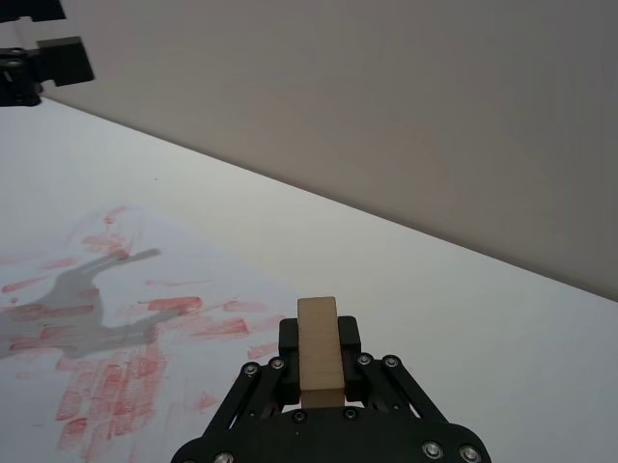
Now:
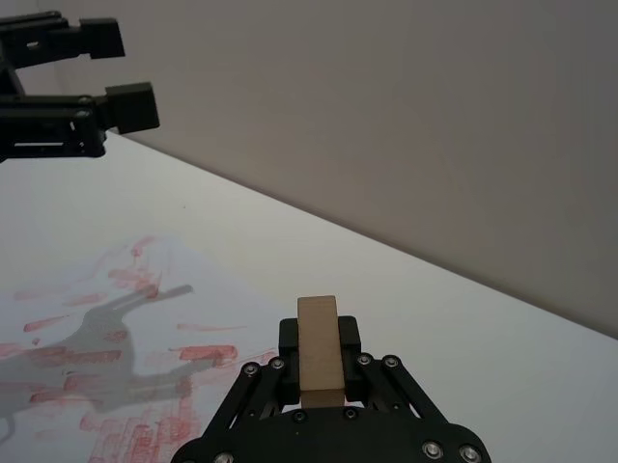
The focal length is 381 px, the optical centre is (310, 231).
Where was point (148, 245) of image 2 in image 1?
[120, 214]
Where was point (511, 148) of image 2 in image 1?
[456, 105]
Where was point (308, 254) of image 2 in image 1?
[273, 216]
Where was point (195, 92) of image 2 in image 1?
[163, 67]
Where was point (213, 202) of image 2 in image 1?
[185, 173]
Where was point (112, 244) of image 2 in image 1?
[86, 214]
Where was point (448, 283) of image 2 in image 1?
[405, 237]
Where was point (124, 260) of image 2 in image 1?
[97, 228]
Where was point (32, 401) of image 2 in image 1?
[12, 349]
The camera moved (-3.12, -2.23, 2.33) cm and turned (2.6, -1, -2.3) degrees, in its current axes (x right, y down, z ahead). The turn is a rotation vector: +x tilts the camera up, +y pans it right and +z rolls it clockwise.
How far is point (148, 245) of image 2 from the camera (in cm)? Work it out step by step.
Same point in image 1: (120, 214)
Lens distortion: small
Without the rotation = (120, 214) rotated by (-2.6, 1, 2.3) degrees = (129, 224)
Parallax in y = 224 − 245 = -21 px
Pixels from centre = 224 − 231 = -7 px
Depth = (focal length × move down − pixels from centre × move ahead) ÷ parallax = (381 × (-2.23) − (-7) × 2.33) ÷ (-21) = (-849.63 − (-16.31)) ÷ (-21) = -833.32 ÷ (-21) = 39.7 cm
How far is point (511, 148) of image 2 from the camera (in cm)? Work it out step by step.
Same point in image 1: (456, 105)
Lens distortion: small
Without the rotation = (456, 105) rotated by (-2.6, 1, 2.3) degrees = (466, 129)
Parallax in x = 466 − 511 = -45 px
Pixels from centre = 466 − 310 = 156 px
Depth = (focal length × move right − pixels from centre × move ahead) ÷ parallax = (381 × (-3.12) − 156 × 2.33) ÷ (-45) = (-1188.72 − 363.48) ÷ (-45) = -1552.2 ÷ (-45) = 34.5 cm
